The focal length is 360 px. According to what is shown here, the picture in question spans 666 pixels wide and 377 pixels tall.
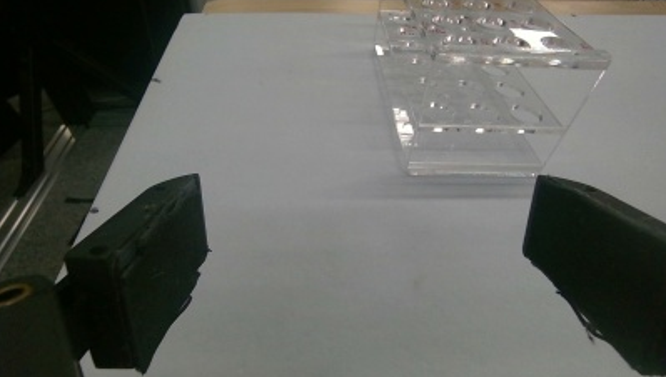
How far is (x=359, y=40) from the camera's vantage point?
1.062 feet

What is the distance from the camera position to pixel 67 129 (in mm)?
1244

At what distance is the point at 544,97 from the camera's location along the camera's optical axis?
27.0 cm

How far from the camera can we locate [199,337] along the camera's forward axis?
138 mm

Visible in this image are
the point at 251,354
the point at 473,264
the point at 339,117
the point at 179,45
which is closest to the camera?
the point at 251,354

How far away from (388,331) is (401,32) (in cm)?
21.3

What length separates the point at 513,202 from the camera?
0.643 feet

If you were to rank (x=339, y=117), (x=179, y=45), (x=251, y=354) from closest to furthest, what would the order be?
1. (x=251, y=354)
2. (x=339, y=117)
3. (x=179, y=45)

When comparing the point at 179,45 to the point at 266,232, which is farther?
the point at 179,45

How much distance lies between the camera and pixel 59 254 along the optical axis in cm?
92.1

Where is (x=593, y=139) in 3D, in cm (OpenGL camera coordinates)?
(17.1, 3.2, -23.8)

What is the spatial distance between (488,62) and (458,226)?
7.8cm

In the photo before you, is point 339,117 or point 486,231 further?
point 339,117

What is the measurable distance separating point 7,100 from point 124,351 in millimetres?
1363

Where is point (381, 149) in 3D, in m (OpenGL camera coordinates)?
(0.029, 0.024, -0.221)

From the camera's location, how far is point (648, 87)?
288 mm

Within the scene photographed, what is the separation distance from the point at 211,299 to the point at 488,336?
0.113 meters

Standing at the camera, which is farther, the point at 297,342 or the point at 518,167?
the point at 518,167

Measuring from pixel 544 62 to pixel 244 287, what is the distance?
0.540 ft

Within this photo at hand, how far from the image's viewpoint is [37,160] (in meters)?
1.074

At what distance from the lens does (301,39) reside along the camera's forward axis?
32.0 cm

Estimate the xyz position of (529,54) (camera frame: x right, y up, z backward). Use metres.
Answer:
(0.087, 0.060, -0.161)

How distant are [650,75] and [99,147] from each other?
4.558 ft
